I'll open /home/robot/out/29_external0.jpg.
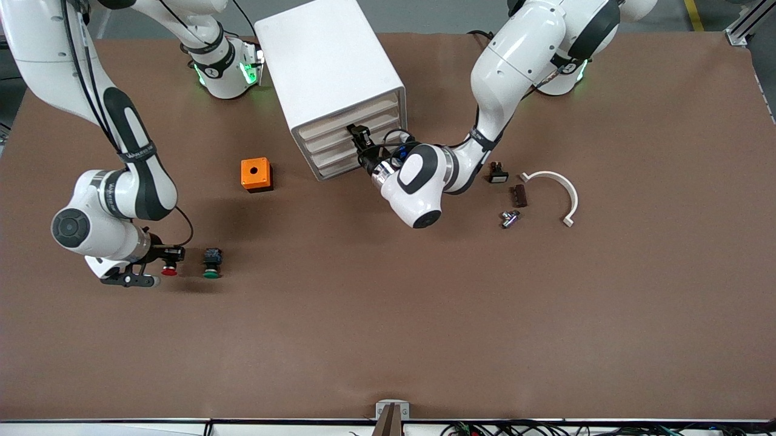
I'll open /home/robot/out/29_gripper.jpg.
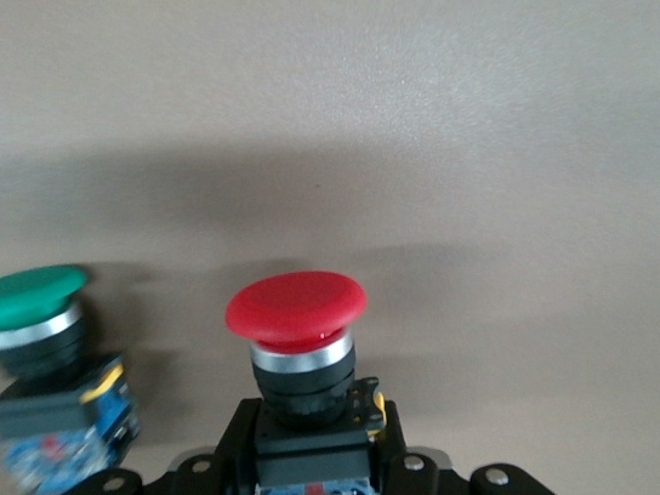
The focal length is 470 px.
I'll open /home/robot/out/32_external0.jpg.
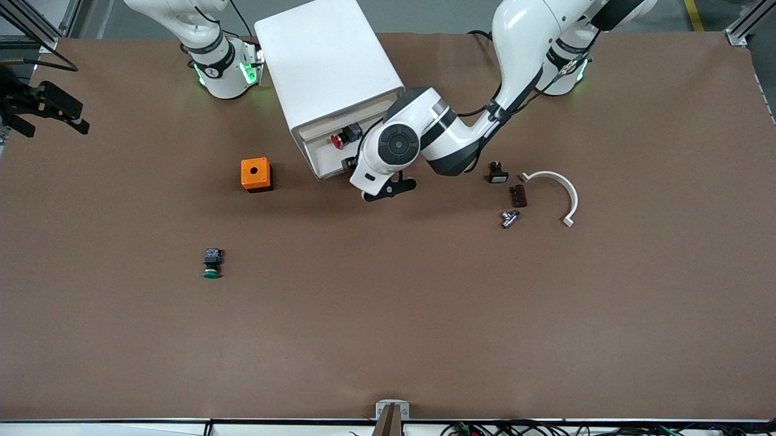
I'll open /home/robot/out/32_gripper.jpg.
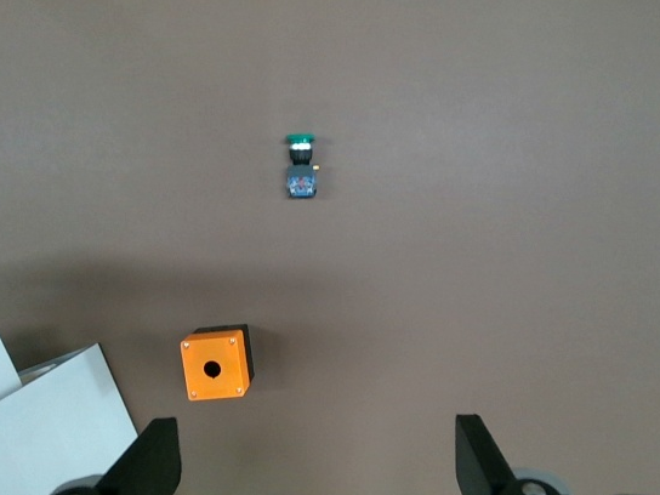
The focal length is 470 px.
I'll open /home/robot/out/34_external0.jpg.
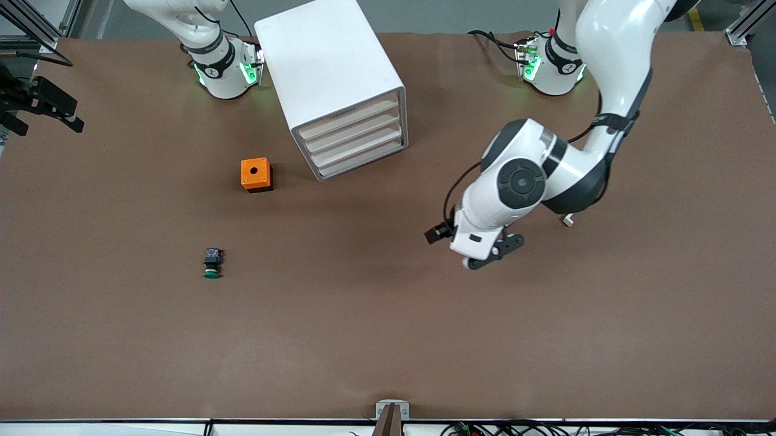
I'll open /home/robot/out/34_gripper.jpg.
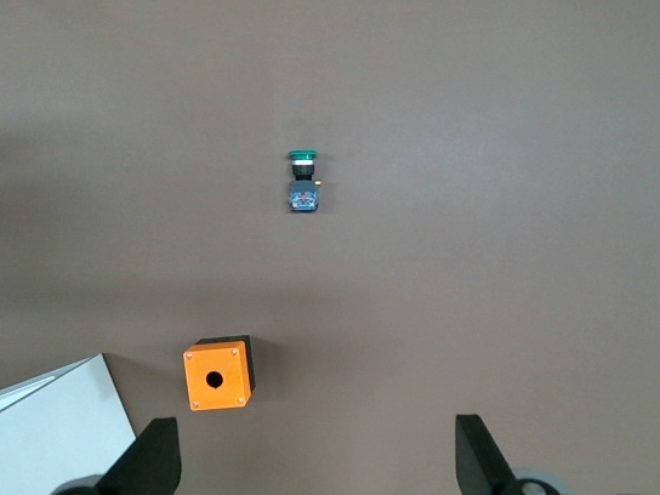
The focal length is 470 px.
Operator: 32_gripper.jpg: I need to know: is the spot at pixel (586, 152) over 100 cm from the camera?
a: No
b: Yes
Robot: a
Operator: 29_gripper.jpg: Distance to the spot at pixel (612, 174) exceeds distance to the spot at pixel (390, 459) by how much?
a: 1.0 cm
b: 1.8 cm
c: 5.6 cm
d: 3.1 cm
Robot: c
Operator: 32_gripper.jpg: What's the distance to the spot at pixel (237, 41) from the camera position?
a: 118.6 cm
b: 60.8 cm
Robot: b
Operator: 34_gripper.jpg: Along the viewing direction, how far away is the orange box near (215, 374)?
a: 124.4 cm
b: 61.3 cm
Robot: b
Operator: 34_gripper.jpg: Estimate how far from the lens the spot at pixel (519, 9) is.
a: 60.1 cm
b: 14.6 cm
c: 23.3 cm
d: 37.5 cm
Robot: a
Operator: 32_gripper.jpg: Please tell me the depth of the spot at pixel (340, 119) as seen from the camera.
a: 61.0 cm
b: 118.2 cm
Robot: a
